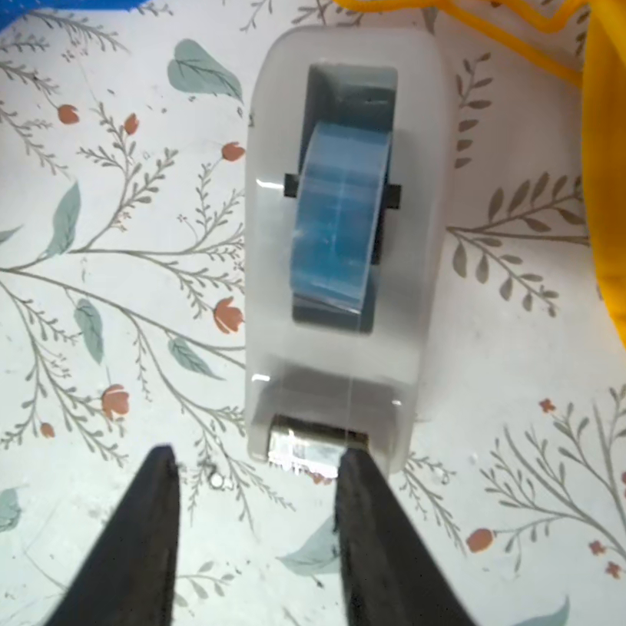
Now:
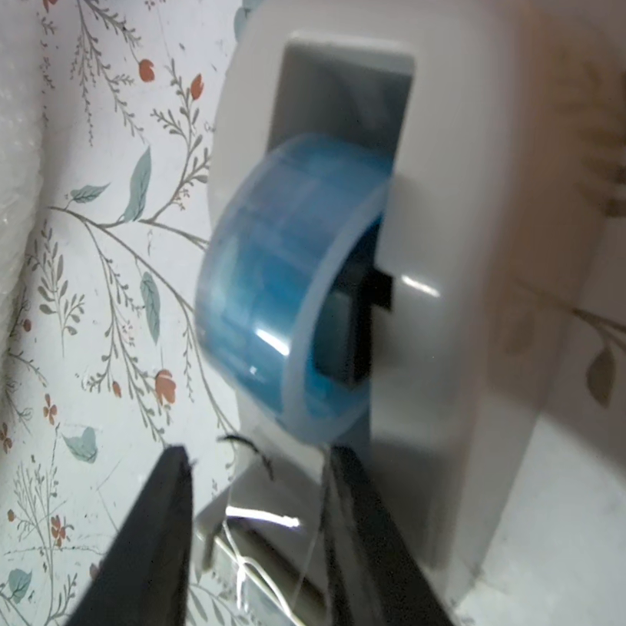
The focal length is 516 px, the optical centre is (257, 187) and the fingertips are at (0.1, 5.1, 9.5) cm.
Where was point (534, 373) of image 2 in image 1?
[436, 259]
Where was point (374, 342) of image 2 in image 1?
[384, 235]
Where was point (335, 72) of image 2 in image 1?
[329, 85]
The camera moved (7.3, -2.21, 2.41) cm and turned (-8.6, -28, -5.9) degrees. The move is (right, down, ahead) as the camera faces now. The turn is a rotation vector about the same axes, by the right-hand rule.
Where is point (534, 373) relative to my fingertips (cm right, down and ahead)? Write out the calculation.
Match in image 1: (436, 259)
Lens distortion: small
With the camera's turn undone = (436, 259) rotated by (8.6, 28, 5.9) degrees = (797, 233)
Parallax in x = 797 - 534 = 263 px
Pixels from centre = 797 - 257 = 540 px
Depth = (focal length × move right - pixels from centre × move ahead) / parallax = (516 × 7.3 - 540 × 2.41) / 263 = (3766.8 - 1301.4) / 263 = 2465.4 / 263 = 9.4 cm
Right of the camera ≈ 5.1 cm
Down from the camera ≈ 3.2 cm
Offset = (right, down, depth) - fingertips = (5.1, 3.2, 9.4) - (0.1, 5.1, 9.5) = (5.0, -1.9, -0.1) cm
Between the fingers? maybe
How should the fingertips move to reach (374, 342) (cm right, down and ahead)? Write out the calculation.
Match in image 1: (384, 235)
Lens distortion: small
With the camera's turn undone = (384, 235) rotated by (8.6, 28, 5.9) degrees = (713, 191)
Parallax in x = 713 - 374 = 339 px
Pixels from centre = 713 - 257 = 456 px
Depth = (focal length × move right - pixels from centre × move ahead) / parallax = (516 × 7.3 - 456 × 2.41) / 339 = (3766.8 - 1098.96) / 339 = 2667.84 / 339 = 7.9 cm
Right of the camera ≈ 1.8 cm
Down from the camera ≈ 2.2 cm
Offset = (right, down, depth) - fingertips = (1.8, 2.2, 7.9) - (0.1, 5.1, 9.5) = (1.7, -2.9, -1.6) cm
Between the fingers? no
